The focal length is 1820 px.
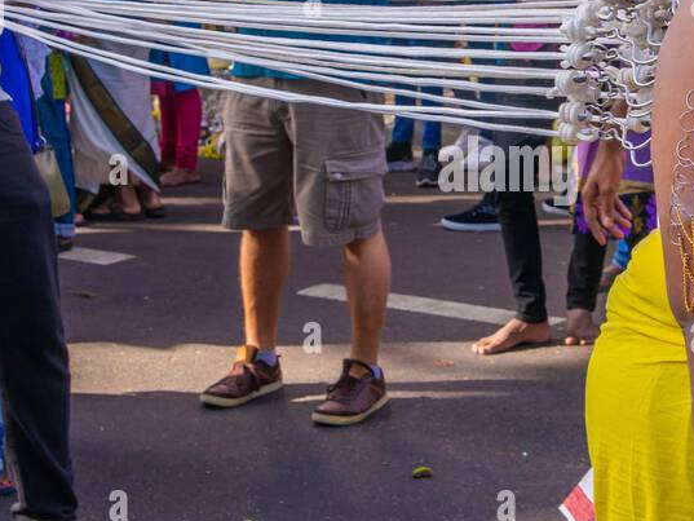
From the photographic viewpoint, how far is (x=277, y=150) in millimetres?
5331

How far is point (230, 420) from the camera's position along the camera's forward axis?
5442 mm

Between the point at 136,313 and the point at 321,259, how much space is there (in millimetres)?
1017

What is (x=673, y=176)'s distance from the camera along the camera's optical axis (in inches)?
82.7

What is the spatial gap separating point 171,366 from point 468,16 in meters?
3.15

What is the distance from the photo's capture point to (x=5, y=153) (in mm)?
3951

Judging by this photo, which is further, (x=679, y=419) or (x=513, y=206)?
(x=513, y=206)

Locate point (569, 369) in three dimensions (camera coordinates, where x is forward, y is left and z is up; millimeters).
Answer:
(5802, -711, -348)

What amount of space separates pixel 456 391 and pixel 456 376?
159 millimetres

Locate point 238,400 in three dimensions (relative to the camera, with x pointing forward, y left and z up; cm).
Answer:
(555, 32, -42)

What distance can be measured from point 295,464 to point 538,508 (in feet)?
2.50

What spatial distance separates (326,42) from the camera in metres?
3.49

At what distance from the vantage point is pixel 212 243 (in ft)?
26.3

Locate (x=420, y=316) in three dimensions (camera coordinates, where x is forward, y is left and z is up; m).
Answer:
(6.60, -0.27, -0.20)

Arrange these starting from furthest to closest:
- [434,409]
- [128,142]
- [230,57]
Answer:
[128,142]
[434,409]
[230,57]

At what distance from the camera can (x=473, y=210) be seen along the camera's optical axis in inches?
320

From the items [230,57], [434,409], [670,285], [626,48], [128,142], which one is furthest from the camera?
[128,142]

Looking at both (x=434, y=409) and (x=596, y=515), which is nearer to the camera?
(x=596, y=515)

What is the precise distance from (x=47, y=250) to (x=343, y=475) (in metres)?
1.24

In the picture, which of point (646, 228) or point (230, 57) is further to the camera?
point (646, 228)

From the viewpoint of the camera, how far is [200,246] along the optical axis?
7.99m

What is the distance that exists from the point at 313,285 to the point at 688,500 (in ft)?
16.3

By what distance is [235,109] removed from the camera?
17.6 feet
